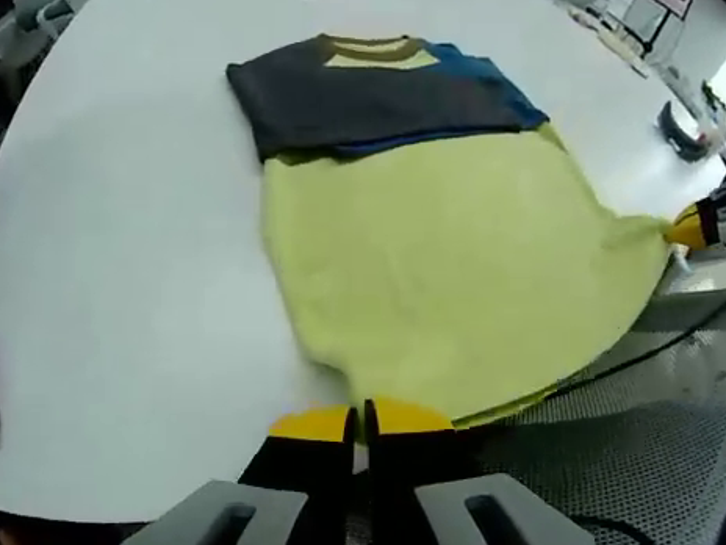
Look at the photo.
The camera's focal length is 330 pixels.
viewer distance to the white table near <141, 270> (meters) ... 0.191
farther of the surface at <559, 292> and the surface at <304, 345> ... surface at <559, 292>
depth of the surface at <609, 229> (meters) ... 0.285
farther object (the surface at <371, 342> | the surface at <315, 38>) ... surface at <315, 38>
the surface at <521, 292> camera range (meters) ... 0.233
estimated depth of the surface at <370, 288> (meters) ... 0.216
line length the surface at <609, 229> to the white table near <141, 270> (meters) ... 0.431
